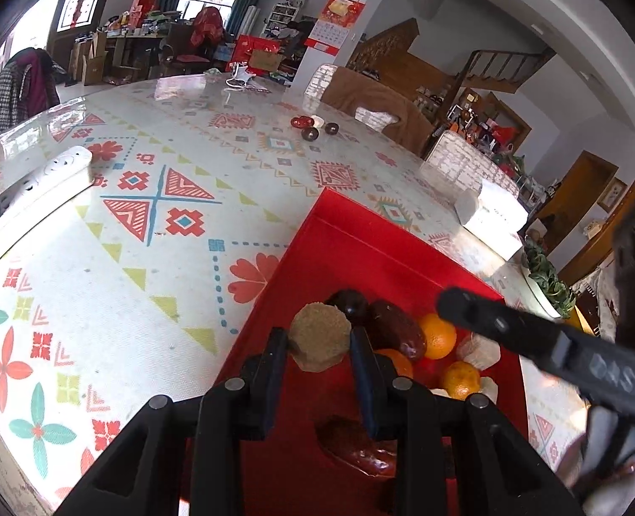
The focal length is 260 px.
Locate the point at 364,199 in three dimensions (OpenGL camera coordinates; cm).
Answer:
(5.9, 7.3, -31.6)

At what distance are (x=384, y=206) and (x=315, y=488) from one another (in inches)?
12.25

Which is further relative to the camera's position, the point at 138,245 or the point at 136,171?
the point at 136,171

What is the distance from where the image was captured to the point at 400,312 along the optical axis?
0.545ft

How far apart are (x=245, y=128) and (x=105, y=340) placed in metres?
0.33

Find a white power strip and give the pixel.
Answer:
(55, 173)

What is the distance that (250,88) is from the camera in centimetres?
51.7

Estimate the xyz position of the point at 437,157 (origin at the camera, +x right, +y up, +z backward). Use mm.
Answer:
(430, 365, -808)

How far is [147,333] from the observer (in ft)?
0.38

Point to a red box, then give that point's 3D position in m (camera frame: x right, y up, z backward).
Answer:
[362,253], at (0.040, 0.004, -0.231)

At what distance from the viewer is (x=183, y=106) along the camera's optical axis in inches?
13.00

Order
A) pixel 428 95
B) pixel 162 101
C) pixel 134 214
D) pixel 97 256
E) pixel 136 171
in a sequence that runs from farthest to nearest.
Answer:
pixel 428 95, pixel 162 101, pixel 136 171, pixel 134 214, pixel 97 256

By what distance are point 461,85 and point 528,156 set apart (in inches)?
89.07

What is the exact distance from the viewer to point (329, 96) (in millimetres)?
793

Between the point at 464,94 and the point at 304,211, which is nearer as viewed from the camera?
the point at 304,211

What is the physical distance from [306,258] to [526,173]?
207.84 inches

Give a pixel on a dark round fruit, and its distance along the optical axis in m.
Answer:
[349,305], 0.156 m

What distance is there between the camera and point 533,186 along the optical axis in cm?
275.0

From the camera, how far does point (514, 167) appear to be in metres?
2.11

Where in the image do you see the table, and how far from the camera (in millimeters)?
(151,278), 138 millimeters

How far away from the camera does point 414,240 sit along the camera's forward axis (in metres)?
0.23
